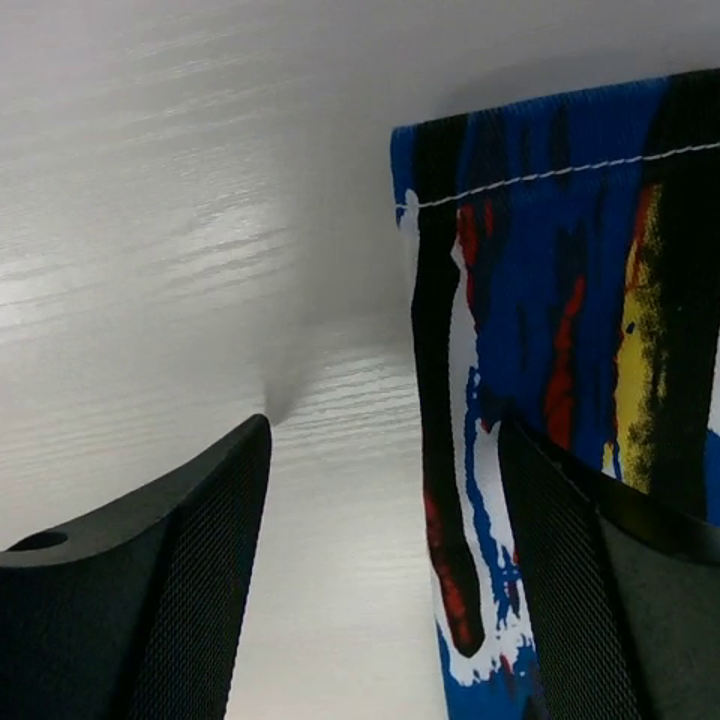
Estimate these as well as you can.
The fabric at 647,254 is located 0.07 m from the end effector's fingertips.
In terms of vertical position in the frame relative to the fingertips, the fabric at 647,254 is further up.
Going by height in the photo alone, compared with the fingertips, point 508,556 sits lower.
